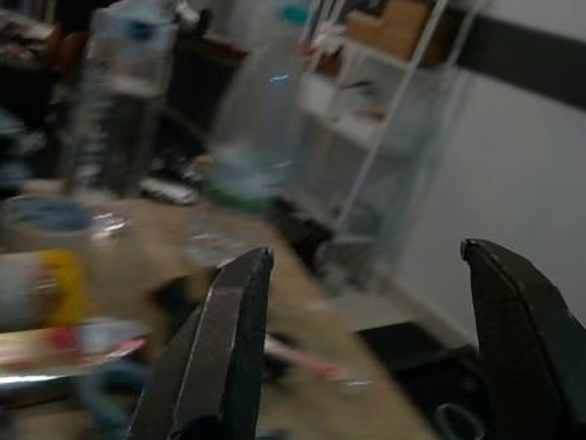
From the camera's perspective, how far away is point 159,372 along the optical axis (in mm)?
76

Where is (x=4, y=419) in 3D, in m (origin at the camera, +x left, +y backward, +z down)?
(0.186, -0.371, 0.129)

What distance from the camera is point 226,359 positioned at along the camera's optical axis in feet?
0.249

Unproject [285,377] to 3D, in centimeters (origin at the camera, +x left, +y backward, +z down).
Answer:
(0.6, -51.4, 14.5)

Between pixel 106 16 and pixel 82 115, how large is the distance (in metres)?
0.100

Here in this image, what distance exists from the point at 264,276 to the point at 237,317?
1.9cm

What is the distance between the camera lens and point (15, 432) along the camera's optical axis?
0.364 meters

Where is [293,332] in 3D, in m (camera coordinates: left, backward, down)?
(-0.001, -0.584, 0.118)

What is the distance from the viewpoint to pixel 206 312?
0.086 metres

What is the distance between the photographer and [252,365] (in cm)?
8.4

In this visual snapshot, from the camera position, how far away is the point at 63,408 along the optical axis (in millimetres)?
392

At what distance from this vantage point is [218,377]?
7.3 centimetres

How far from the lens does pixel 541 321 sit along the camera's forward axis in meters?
0.078

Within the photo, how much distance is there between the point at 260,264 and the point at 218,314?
1.9 cm

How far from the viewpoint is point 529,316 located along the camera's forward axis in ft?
0.262
